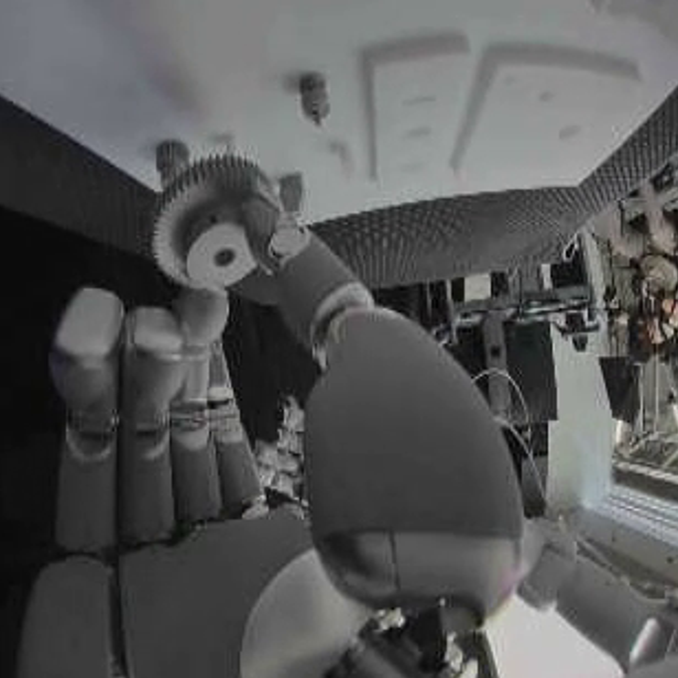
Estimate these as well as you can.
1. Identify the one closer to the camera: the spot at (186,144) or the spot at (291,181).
the spot at (186,144)
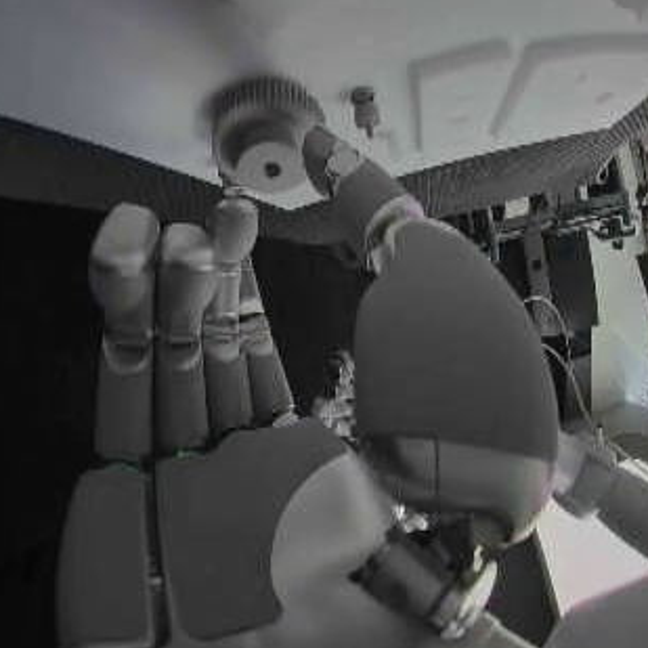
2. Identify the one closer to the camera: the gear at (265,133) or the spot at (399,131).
the gear at (265,133)
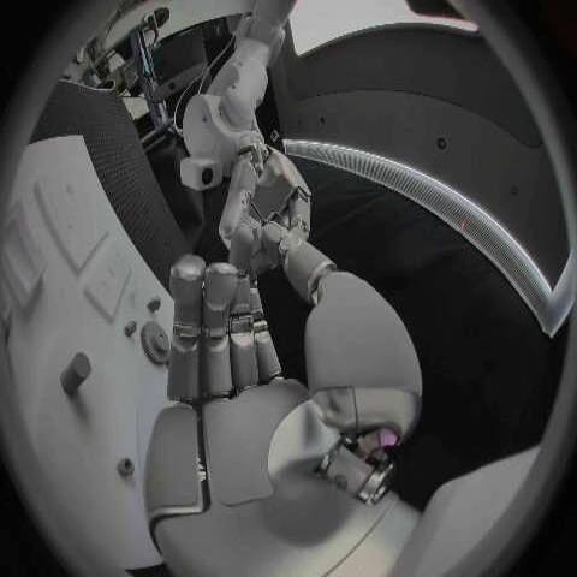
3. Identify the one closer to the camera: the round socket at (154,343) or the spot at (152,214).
the round socket at (154,343)
